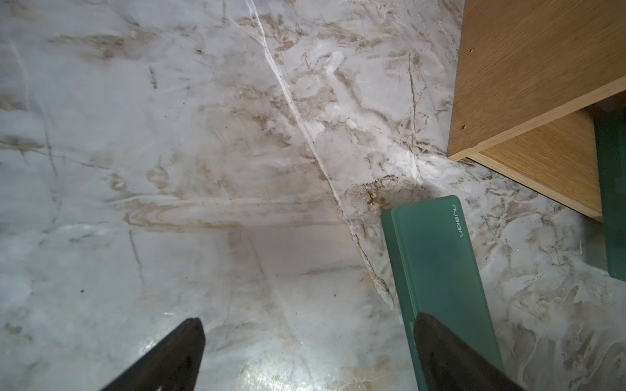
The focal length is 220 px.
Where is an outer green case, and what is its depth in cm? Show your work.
Pixel: (427, 238)
Opposite edges: (399, 301), (481, 281)
Size in the image = √((481 − 399)² + (301 − 281)²) = 84 px
Actual size ≈ 7.1 cm
Depth = focal length × actual size ÷ size in the image = 220 × 7.1 ÷ 84 = 18.6 cm
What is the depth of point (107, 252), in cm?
14.4
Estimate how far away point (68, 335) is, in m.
0.133
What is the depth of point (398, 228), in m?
0.176
